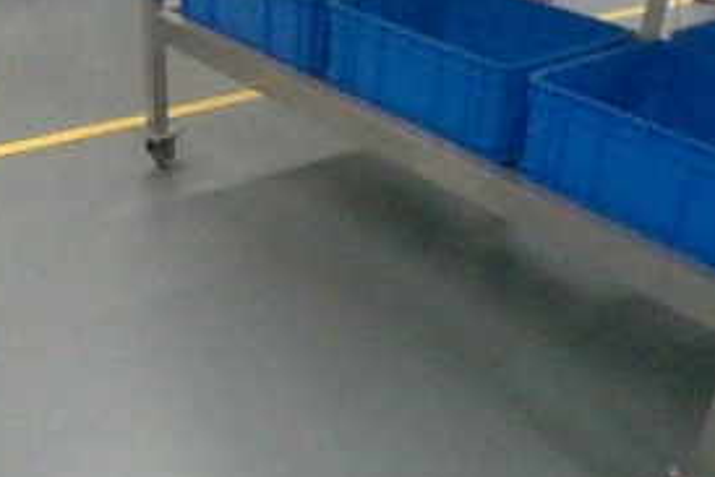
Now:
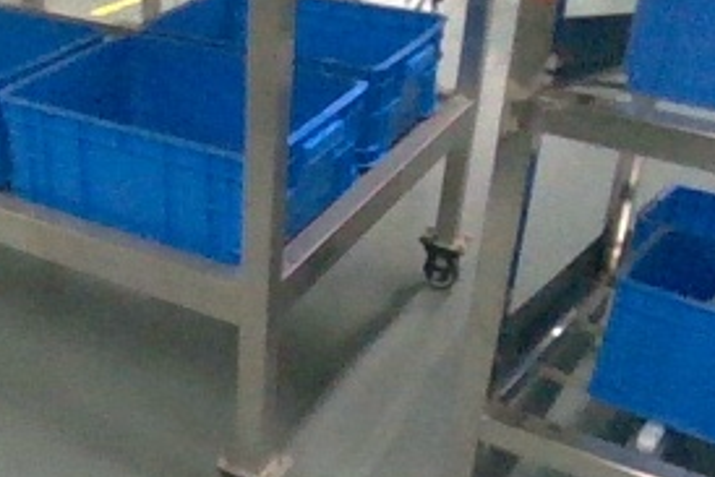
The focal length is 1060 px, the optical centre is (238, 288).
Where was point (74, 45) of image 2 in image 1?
[603, 42]
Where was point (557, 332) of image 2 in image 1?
out of view
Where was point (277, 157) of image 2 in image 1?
out of view
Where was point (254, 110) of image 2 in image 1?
out of view
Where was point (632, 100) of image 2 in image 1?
out of view
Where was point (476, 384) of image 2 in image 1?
out of view
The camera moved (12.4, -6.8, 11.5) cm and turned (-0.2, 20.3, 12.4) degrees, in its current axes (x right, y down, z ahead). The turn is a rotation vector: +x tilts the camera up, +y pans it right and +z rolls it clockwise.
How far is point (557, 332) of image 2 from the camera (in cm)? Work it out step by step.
Same point in image 1: out of view, so can't triangulate
Depth by eye ~ 158.7 cm
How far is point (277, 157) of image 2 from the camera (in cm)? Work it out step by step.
Same point in image 1: out of view, so can't triangulate
Depth by eye ~ 120.8 cm
